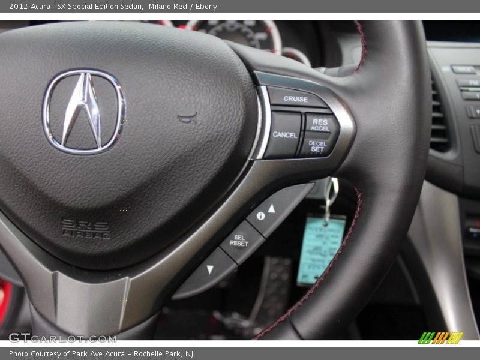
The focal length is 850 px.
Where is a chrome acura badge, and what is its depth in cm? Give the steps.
Position in the image: (86, 106)
Edge pixels: (68, 152), (98, 71)
Size in the image = √((98 - 68)² + (152 - 71)²) = 86 px
Real size ≈ 5.4 cm
Distance = focal length × real size / size in the image = 850 × 5.4 / 86 = 53.4 cm
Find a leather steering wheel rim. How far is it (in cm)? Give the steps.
Position in the image: (372, 174)
Edge pixels: (331, 335), (410, 23)
Size in the image = √((410 - 331)² + (335 - 23)²) = 322 px
Real size ≈ 20.3 cm
Distance = focal length × real size / size in the image = 850 × 20.3 / 322 = 53.6 cm
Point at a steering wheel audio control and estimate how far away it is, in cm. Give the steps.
Position in the image: (243, 240)
Edge pixels: (173, 299), (312, 182)
Size in the image = √((312 - 173)² + (299 - 182)²) = 182 px
Real size ≈ 11.8 cm
Distance = focal length × real size / size in the image = 850 × 11.8 / 182 = 55.1 cm
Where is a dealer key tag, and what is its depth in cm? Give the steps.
Position in the image: (321, 240)
Edge pixels: (305, 285), (336, 180)
Size in the image = √((336 - 305)² + (285 - 180)²) = 109 px
Real size ≈ 8.7 cm
Distance = focal length × real size / size in the image = 850 × 8.7 / 109 = 67.8 cm
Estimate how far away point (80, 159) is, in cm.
53.1
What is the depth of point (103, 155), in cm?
52.9
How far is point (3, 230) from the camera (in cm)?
56.2
